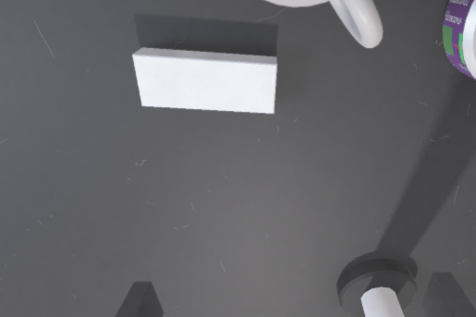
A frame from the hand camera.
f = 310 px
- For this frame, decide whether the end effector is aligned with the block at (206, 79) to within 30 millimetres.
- No.
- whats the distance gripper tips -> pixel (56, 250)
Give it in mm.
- About 324 millimetres.
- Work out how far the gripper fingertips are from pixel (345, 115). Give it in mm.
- About 175 millimetres.
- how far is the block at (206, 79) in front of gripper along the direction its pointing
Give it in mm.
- About 143 millimetres.
